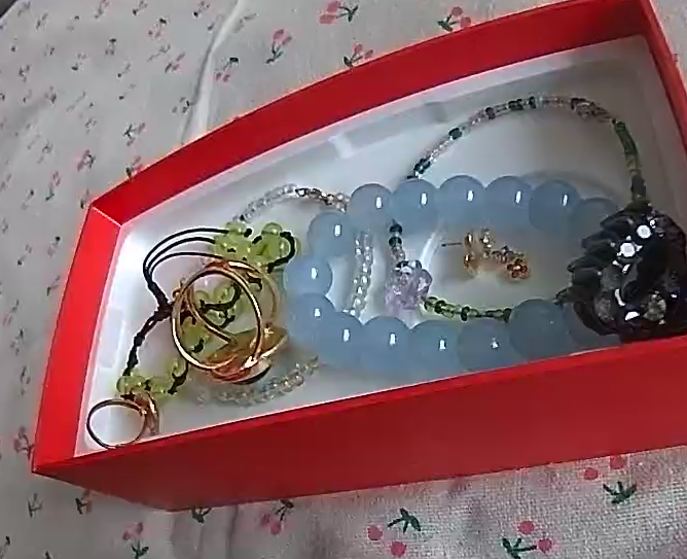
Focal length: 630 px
1. How far is the point at (482, 273) from where the picture was taken?
Approx. 13.2 cm
2. Find the distance between the red box at (397, 430) and the camera.
Approx. 12.0 cm
3. Can you see a black hair clip? True or false?
True
4. How far back from the lens is the point at (63, 516)?
Approx. 22.0 cm
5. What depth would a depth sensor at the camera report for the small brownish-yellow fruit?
No small brownish-yellow fruit in this image
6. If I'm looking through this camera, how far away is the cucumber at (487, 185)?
Not in this picture
